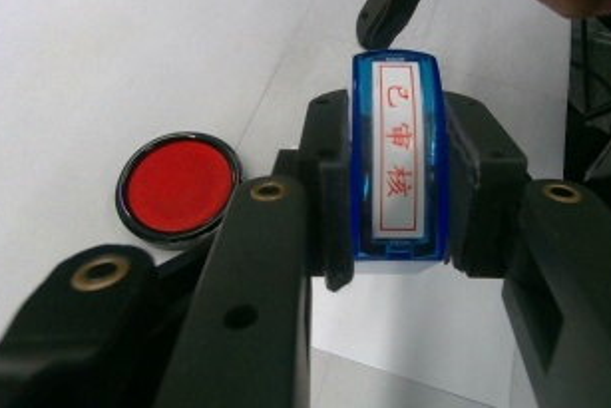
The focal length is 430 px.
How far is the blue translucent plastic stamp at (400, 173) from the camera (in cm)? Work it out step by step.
Actual size ≈ 5.2 cm
Edge pixels: (400, 50), (400, 259)
Apparent size = 259 - 50 = 209 px
Depth = focal length × actual size / apparent size = 430 × 5.2 / 209 = 10.7 cm
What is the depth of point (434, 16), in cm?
33.1
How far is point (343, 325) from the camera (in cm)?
21.8
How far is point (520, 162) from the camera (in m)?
0.084
